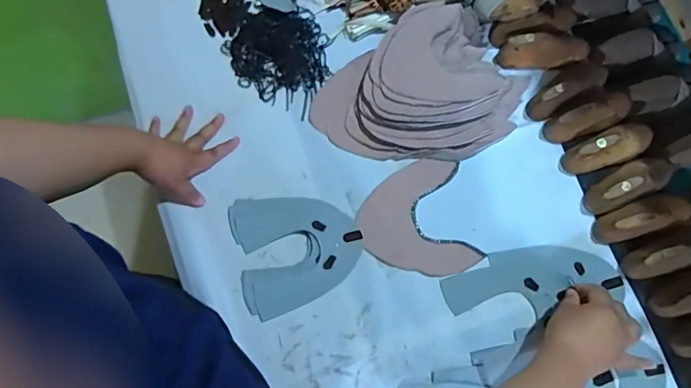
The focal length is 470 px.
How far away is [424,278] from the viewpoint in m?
0.656

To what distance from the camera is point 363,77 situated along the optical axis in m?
0.712

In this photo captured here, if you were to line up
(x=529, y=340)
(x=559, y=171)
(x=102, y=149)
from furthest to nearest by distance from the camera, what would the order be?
(x=559, y=171)
(x=529, y=340)
(x=102, y=149)

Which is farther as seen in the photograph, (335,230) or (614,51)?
(614,51)

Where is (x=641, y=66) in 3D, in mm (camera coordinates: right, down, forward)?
(517, -222, 817)

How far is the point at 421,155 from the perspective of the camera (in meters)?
0.690

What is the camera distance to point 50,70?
1.142m

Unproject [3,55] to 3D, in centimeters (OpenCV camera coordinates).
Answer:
(-79.4, -32.1, 108.7)

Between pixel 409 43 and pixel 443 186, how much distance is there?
217 millimetres

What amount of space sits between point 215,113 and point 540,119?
19.44 inches

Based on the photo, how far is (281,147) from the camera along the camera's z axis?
70.8 cm

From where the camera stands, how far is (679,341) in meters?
0.599

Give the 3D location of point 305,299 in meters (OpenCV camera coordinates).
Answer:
(-0.055, 0.146, 0.645)

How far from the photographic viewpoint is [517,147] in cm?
70.1

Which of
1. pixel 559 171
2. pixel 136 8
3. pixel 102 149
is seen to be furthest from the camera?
pixel 136 8

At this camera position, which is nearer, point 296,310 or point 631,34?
point 296,310

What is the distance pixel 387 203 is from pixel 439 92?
175mm

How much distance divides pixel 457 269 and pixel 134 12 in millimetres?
647

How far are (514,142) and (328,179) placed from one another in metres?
0.284

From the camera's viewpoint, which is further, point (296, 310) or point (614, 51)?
point (614, 51)

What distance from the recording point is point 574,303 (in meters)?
0.582

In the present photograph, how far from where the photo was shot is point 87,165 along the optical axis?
21.18 inches

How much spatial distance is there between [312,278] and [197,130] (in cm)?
28.1
